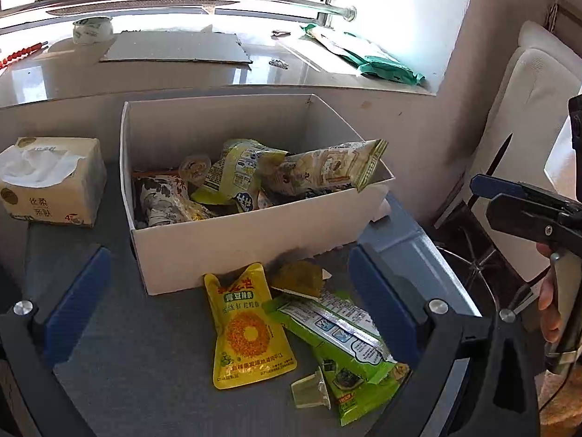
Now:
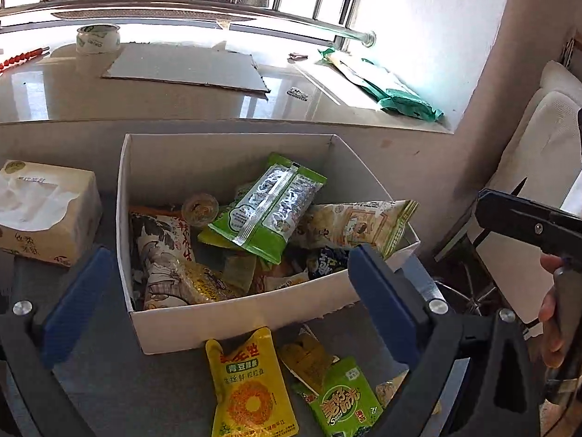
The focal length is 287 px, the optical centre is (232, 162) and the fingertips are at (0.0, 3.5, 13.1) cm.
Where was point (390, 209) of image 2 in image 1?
[361, 147]
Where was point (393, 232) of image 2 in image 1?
[366, 167]
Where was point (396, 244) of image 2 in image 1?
[369, 177]
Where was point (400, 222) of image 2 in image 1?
[373, 158]
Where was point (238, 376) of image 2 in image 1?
[235, 305]
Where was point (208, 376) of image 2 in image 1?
[207, 312]
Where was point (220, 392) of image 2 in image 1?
[219, 325]
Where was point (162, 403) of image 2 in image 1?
[167, 340]
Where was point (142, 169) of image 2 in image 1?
[141, 133]
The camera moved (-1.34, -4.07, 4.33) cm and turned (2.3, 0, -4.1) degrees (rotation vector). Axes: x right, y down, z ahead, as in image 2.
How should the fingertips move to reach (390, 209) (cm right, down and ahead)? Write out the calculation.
Match in image 1: (361, 147)
Lens distortion: too large to triangulate
Depth ~ 25.9 cm
Right of the camera ~ 16.1 cm
Down from the camera ~ 4.8 cm
Offset = (right, down, depth) - fingertips = (16.1, 4.8, 25.9) - (0.0, 3.5, 13.1) = (16.1, 1.3, 12.8) cm
If I closed now, would that point be between the fingertips? no
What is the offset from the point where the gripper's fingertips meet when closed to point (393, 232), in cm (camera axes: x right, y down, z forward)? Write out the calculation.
Match in image 1: (366, 167)
Lens distortion: too large to triangulate
Depth ~ 24.4 cm
Right of the camera ~ 15.8 cm
Down from the camera ~ 6.9 cm
Offset = (right, down, depth) - fingertips = (15.8, 6.9, 24.4) - (0.0, 3.5, 13.1) = (15.8, 3.4, 11.3) cm
If I closed now, would that point be between the fingertips? no
